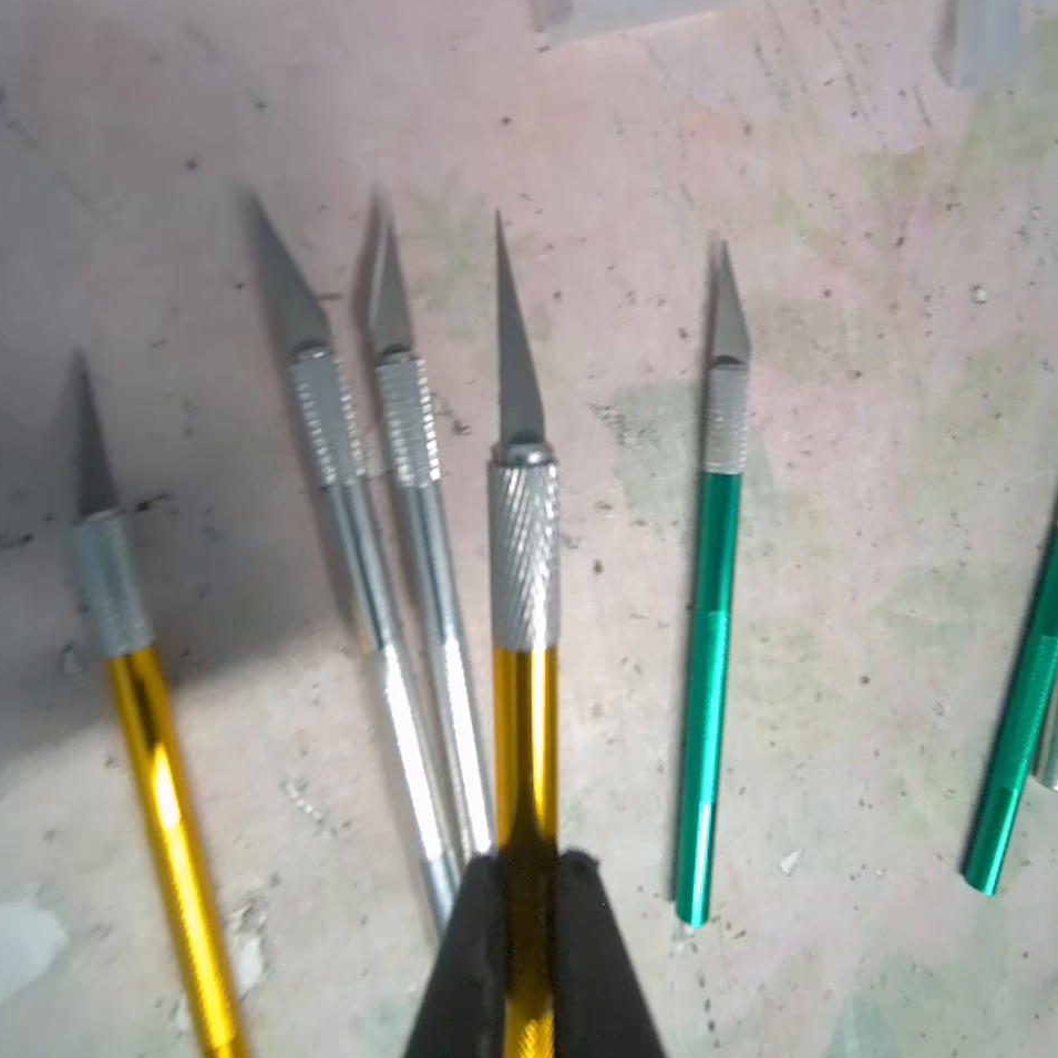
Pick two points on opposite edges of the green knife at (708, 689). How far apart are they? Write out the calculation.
Physical size: about 12.8 cm
Opposite edges: (694, 926), (734, 278)
Size in pixels = sqrt((734 - 694)^2 + (926 - 278)^2) = 649 px
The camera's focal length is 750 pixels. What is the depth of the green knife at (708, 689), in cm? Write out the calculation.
Distance from the camera = focal length * physical size / size in pixels = 750 * 12.8 / 649 = 14.8 cm
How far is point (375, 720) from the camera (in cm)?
13.4
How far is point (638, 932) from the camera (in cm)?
16.3
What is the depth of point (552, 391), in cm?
13.9
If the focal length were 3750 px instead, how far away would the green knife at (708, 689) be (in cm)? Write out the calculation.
Distance from the camera = focal length * physical size / size in pixels = 3750 * 12.8 / 649 = 74.0 cm
